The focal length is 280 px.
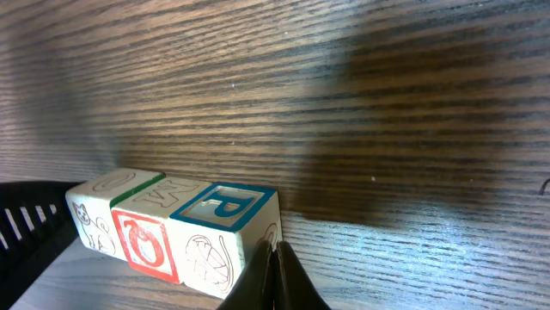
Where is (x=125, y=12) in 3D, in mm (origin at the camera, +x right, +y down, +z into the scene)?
(-59, -56, 110)

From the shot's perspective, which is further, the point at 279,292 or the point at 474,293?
the point at 474,293

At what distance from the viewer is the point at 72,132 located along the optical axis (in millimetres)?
156

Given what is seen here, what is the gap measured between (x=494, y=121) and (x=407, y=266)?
5.5 centimetres

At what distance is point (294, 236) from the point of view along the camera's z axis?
4.45 inches

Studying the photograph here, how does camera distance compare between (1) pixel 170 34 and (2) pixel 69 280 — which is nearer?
(1) pixel 170 34

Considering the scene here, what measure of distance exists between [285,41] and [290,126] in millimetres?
27

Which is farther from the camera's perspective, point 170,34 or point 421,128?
point 170,34

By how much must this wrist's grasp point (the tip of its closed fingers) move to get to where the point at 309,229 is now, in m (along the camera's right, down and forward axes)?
(0.015, -0.005, 0.014)

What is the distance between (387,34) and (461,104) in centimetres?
2.7

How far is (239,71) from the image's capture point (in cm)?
9.8

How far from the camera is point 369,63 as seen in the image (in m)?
0.079

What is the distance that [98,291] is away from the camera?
8.58 inches

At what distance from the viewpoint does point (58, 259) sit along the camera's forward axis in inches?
9.13

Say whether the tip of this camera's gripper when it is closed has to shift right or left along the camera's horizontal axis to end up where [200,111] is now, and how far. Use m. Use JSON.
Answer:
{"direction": "left", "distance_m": 0.028}

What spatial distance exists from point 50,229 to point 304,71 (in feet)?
0.421

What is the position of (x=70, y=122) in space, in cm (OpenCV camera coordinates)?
(-11.2, -1.7, 15.3)

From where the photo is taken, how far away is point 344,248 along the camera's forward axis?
0.105 m

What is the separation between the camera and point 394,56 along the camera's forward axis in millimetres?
76

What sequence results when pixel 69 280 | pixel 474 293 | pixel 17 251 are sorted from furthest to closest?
pixel 69 280, pixel 17 251, pixel 474 293

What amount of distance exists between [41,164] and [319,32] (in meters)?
0.202

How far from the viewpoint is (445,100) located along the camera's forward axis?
74mm

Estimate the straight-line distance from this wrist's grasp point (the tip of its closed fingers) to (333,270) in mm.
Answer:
32

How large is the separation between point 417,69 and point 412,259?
63 millimetres

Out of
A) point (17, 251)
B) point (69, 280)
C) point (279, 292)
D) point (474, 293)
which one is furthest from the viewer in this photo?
point (69, 280)

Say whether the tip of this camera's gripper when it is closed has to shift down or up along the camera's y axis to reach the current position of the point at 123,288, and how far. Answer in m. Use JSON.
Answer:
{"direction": "down", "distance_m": 0.060}

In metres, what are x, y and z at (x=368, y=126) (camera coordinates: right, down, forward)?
(0.029, -0.008, 0.086)
